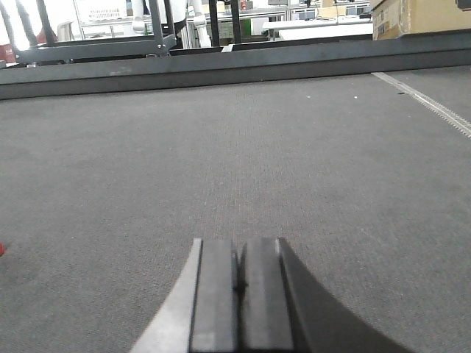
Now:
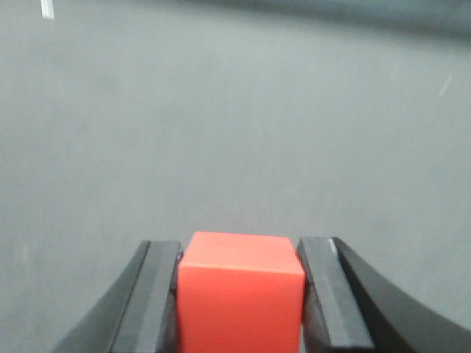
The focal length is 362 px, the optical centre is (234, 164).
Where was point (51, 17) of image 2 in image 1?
out of view
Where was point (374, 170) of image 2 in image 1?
[308, 158]
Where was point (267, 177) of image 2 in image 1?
[200, 186]
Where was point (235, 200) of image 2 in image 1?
[167, 210]
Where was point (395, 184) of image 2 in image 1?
[331, 164]
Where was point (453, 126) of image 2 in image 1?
[372, 117]
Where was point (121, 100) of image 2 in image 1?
[35, 162]
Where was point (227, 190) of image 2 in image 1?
[157, 205]
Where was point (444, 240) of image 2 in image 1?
[393, 192]
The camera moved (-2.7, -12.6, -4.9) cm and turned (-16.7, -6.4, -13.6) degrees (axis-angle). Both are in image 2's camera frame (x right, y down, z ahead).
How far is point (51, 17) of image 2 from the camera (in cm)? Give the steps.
Match in image 1: out of view, so can't triangulate
Depth ≈ 85.2 cm
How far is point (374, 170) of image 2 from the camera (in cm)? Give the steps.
Match in image 1: (308, 158)
Lens distortion: small
Without the rotation = (308, 158) rotated by (16.7, 6.4, 13.6) degrees = (368, 72)
Disparity in y = 72 − 170 = -98 px
Pixels from centre = 72 − 164 = -92 px
Depth = (focal length × move down − pixels from centre × move ahead) / disparity = (362 × (-12.6) − (-92) × (-4.9)) / (-98) = (-4561.2 − 450.8) / (-98) = -5012 / (-98) = 51.1 cm
